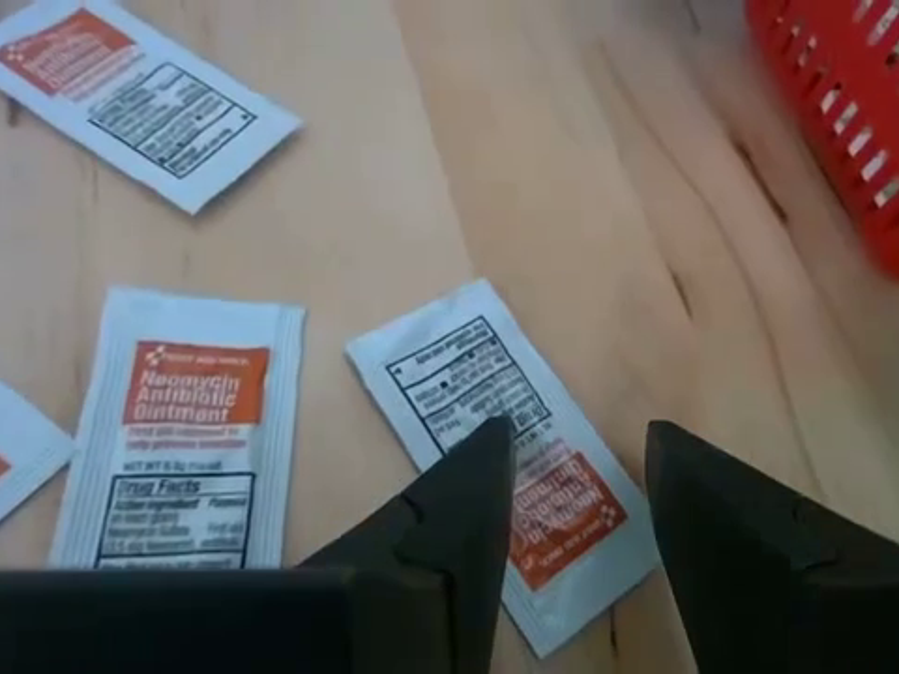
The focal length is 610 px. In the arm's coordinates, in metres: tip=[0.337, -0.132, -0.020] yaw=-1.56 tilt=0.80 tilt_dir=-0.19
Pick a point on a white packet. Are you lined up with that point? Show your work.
White packet: at (452, 366)
Spot straight below the gripper: (573, 447)
Error right in the image ≈ -0.023 m
Error up in the image ≈ 0.014 m
Image right, in the arm's axes = (cos(yaw), sin(yaw)) = (cos(-1.56), sin(-1.56)) = (0.011, -1.000)
Image up, in the arm's axes = (-sin(yaw), cos(yaw)) = (1.000, 0.011)
Move = error right * image right + error up * image up = -0.023 * (0.011, -1.000) + 0.014 * (1.000, 0.011) = (0.014, 0.023) m
Goal = tip + move = (0.337, -0.132) + (0.014, 0.023) = (0.351, -0.109) m
Length of the move = sqrt(0.014^2 + 0.023^2) = 0.027 m
Lined up (within 0.02 m)? 0.027 >= 0.02, so no
